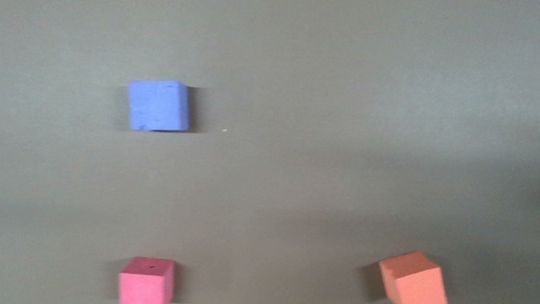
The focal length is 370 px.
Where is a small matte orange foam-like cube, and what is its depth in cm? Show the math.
Position in the image: (413, 284)
Edges: (386, 290), (441, 276)
Span in pixels = √((441 - 386)² + (290 - 276)²) = 57 px
Physical span ≈ 7.5 cm
Depth = focal length × physical span / span in pixels = 370 × 7.5 / 57 = 48.7 cm
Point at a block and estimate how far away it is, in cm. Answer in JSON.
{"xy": [147, 278], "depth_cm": 49.7}
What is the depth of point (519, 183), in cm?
51.6
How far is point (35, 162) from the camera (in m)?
0.526
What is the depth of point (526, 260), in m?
0.539
